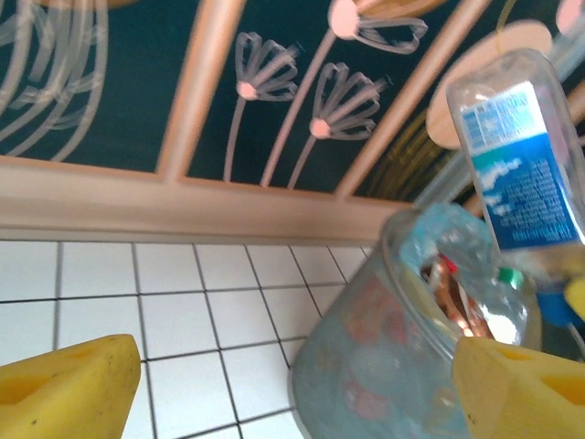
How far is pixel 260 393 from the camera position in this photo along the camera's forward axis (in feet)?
1.621

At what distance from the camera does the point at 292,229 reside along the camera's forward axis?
776 millimetres

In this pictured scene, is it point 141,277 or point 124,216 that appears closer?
point 141,277

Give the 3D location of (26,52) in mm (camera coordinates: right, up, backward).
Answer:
(-281, 179, -380)

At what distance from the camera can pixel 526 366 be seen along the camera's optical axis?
0.240 feet

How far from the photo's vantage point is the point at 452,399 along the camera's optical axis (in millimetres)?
326

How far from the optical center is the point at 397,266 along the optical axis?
1.152ft

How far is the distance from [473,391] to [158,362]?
45.9 cm

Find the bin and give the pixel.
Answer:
(384,357)

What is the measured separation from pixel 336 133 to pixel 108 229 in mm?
410

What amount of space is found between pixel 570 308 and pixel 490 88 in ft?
0.470

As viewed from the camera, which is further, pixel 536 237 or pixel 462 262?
pixel 462 262

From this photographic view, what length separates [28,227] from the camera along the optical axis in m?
0.522

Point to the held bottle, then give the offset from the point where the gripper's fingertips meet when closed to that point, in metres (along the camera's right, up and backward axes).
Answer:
(519, 165), offset (0.129, 0.066, -0.110)

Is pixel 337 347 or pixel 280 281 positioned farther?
pixel 280 281

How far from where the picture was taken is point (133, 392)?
0.304 ft

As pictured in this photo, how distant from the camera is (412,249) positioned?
1.248ft

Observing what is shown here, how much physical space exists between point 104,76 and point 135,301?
29.8 centimetres

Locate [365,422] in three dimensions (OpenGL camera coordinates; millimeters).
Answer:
(85, -230, -412)
